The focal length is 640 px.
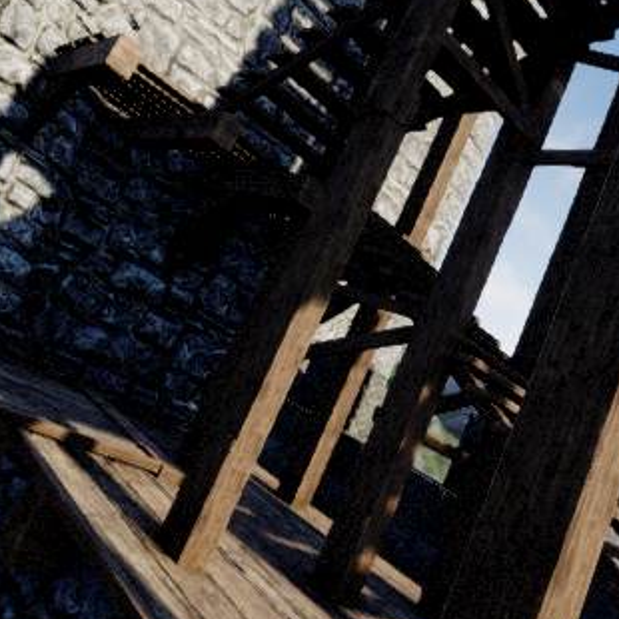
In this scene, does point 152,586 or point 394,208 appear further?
point 394,208

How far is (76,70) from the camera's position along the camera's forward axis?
604cm

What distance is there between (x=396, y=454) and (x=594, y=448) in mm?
3140

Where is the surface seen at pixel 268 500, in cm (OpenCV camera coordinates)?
(-53, 214, 796)

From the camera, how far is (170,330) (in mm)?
9161

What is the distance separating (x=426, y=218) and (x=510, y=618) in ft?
21.9

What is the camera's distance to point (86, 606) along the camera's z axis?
4334mm

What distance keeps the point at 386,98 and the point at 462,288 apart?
1.85 meters

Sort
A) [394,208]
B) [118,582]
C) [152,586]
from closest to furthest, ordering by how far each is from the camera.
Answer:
[118,582] < [152,586] < [394,208]

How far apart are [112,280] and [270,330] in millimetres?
4358

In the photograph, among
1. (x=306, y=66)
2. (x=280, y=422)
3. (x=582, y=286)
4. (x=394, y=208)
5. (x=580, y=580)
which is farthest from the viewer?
(x=394, y=208)

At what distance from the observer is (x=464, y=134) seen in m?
8.85

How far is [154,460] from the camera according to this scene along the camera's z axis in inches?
243

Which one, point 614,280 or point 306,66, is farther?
point 306,66

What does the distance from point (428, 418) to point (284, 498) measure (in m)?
3.25

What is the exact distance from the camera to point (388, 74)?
15.7 ft

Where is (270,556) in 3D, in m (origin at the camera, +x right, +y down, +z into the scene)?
(-0.36, 1.98, 5.76)

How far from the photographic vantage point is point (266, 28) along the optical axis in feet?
30.5

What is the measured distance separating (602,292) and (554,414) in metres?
0.51

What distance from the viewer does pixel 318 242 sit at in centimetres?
466

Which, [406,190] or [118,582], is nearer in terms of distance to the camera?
[118,582]

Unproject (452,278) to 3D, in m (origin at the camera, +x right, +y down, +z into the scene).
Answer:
(1.23, -0.32, 5.83)

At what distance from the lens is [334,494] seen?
9.21 m
